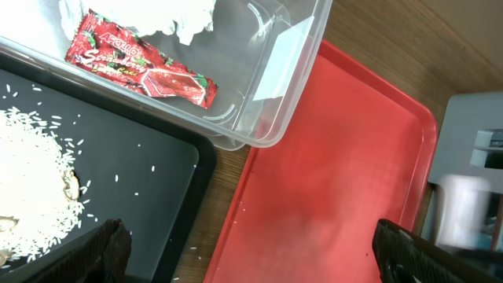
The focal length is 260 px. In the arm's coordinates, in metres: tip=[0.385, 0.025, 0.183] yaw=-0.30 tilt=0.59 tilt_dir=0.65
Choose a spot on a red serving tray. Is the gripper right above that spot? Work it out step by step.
Red serving tray: pixel (338, 179)
Where the gripper would land: (185, 175)
Error right in the image ≈ 0.205 m
Error up in the image ≈ -0.012 m
Image right, in the arm's axes = (cos(yaw), sin(yaw)) = (cos(-0.30), sin(-0.30)) = (0.955, -0.296)
Image up, in the arm's axes = (-sin(yaw), cos(yaw)) = (0.296, 0.955)
Move = error right · image right + error up · image up = 0.205 · (0.955, -0.296) + (-0.012) · (0.296, 0.955) = (0.192, -0.072) m
Target = tip + move = (0.385, 0.025) + (0.192, -0.072) = (0.577, -0.047) m
Length of the move = √(0.192² + (-0.072)²) = 0.205 m
Lined up (within 0.02 m)? 0.205 ≥ 0.02, so no
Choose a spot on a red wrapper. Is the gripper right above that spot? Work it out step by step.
Red wrapper: pixel (107, 51)
Where the gripper would land: (185, 175)
Error right in the image ≈ -0.074 m
Error up in the image ≈ 0.118 m
Image right, in the arm's axes = (cos(yaw), sin(yaw)) = (cos(-0.30), sin(-0.30)) = (0.955, -0.296)
Image up, in the arm's axes = (-sin(yaw), cos(yaw)) = (0.296, 0.955)
Move = error right · image right + error up · image up = -0.074 · (0.955, -0.296) + 0.118 · (0.296, 0.955) = (-0.036, 0.135) m
Target = tip + move = (0.385, 0.025) + (-0.036, 0.135) = (0.349, 0.160) m
Length of the move = √((-0.036)² + 0.135²) = 0.140 m
Lined up (within 0.02 m)? 0.140 ≥ 0.02, so no
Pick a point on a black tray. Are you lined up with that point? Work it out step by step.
Black tray: pixel (114, 126)
Where the gripper would land: (185, 175)
Error right in the image ≈ -0.069 m
Error up in the image ≈ 0.050 m
Image right, in the arm's axes = (cos(yaw), sin(yaw)) = (cos(-0.30), sin(-0.30)) = (0.955, -0.296)
Image up, in the arm's axes = (-sin(yaw), cos(yaw)) = (0.296, 0.955)
Move = error right · image right + error up · image up = -0.069 · (0.955, -0.296) + 0.050 · (0.296, 0.955) = (-0.051, 0.068) m
Target = tip + move = (0.385, 0.025) + (-0.051, 0.068) = (0.334, 0.093) m
Length of the move = √((-0.051)² + 0.068²) = 0.085 m
Lined up (within 0.02 m)? 0.085 ≥ 0.02, so no
